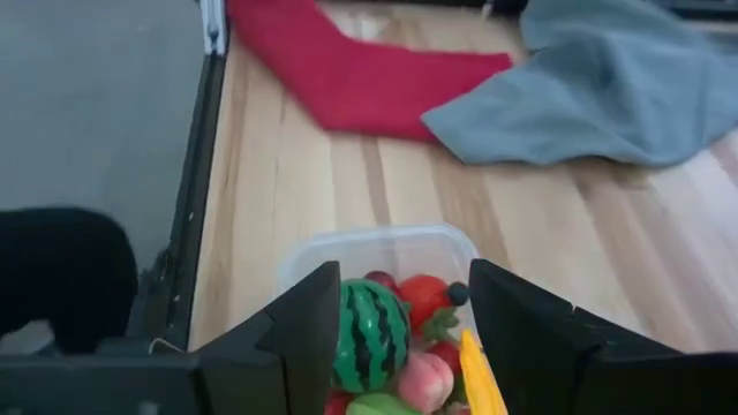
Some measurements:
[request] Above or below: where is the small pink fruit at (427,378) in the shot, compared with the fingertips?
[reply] below
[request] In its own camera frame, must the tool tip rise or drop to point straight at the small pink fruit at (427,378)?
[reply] down
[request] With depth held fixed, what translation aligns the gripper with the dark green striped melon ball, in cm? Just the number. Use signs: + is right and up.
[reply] -0.8, -6.4
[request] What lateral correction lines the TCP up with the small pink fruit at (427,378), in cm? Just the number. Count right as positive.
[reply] 1.9
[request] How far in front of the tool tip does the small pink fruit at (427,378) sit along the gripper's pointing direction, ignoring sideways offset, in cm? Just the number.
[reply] 5.6
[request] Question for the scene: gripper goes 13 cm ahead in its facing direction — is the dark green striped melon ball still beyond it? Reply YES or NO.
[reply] NO
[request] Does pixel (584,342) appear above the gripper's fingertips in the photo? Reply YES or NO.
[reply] NO
